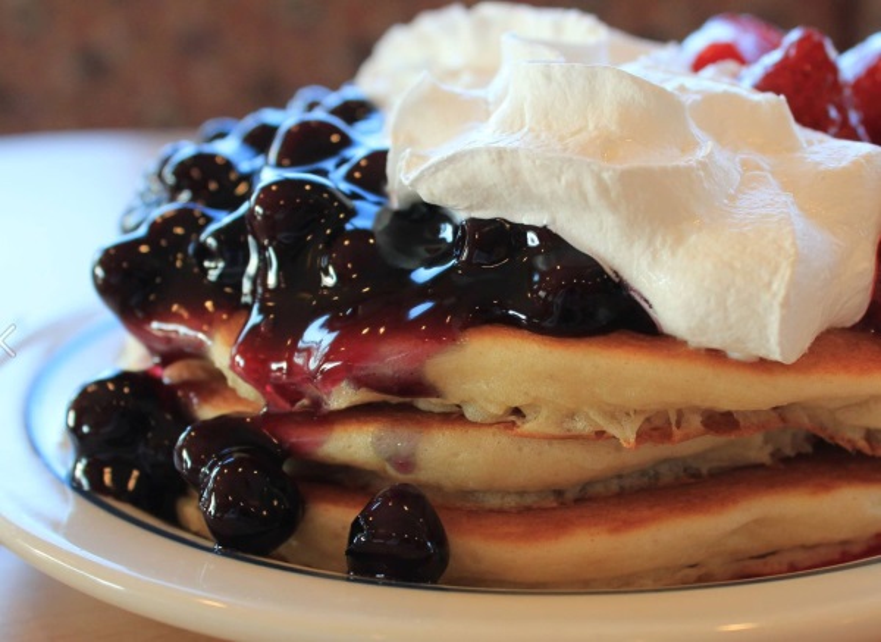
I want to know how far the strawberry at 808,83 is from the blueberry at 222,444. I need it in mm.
106 millimetres
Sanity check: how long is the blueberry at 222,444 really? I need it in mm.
13 millimetres
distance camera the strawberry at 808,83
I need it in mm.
246 millimetres
